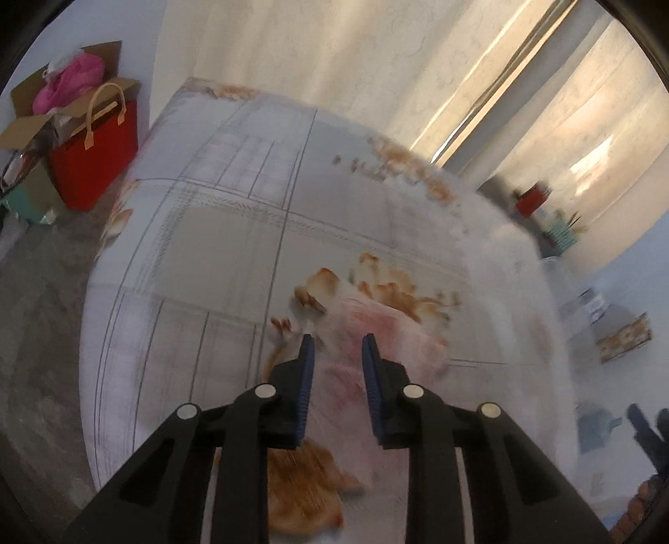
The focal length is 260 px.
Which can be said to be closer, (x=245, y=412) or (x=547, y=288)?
(x=245, y=412)

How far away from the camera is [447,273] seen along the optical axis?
0.869ft

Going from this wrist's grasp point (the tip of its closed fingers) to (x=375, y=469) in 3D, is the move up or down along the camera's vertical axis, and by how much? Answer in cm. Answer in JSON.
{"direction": "down", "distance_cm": 8.7}

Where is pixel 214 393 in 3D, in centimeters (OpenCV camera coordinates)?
(-6.7, 6.1, 12.2)

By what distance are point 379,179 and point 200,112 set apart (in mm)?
250

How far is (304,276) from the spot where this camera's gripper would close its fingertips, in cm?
7.2

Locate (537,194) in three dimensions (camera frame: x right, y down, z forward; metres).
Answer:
(0.827, -0.357, 0.764)

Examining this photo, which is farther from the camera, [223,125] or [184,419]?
[223,125]

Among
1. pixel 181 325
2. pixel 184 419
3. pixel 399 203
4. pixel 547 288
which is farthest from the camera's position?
pixel 547 288

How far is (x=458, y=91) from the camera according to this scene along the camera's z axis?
0.682 metres

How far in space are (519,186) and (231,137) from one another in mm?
1350

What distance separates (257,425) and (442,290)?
0.228 metres

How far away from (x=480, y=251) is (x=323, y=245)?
0.811 feet

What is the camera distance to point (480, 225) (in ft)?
1.211

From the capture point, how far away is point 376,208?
26.7 cm

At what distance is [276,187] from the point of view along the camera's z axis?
0.726 feet

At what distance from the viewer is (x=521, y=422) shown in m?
0.206

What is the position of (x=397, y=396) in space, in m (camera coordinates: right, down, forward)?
(0.021, 0.039, 0.080)

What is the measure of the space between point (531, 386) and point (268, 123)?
482mm

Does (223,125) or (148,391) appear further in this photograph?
(223,125)

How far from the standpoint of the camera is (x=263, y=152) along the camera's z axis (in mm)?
240

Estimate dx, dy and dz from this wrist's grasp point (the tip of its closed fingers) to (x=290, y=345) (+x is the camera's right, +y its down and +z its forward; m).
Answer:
(-0.028, 0.005, 0.026)

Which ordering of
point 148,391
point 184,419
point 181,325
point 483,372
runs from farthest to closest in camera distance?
point 483,372, point 181,325, point 148,391, point 184,419

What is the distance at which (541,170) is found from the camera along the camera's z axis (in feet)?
2.892

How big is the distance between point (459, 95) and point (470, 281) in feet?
2.845

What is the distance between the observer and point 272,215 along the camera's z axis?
0.202 meters

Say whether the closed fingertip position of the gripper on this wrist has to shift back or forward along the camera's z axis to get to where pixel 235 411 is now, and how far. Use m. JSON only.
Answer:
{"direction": "back", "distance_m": 0.064}
